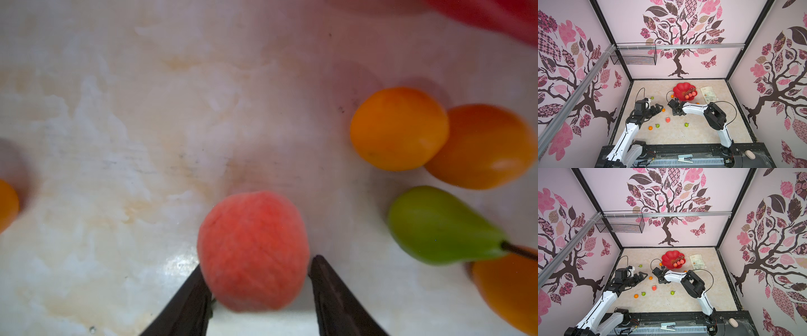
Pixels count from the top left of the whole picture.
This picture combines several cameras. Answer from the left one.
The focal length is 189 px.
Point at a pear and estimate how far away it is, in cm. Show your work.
Pixel: (436, 229)
Endpoints: (429, 264), (469, 208)
Apparent span = sqrt((469 - 429)**2 + (264 - 208)**2) = 69 px
True span ~ 2.6 cm
Distance = focal length * true span / apparent span = 189 * 2.6 / 69 = 7.1 cm
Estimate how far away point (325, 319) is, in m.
0.079
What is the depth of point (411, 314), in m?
0.098
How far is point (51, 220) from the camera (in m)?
0.096
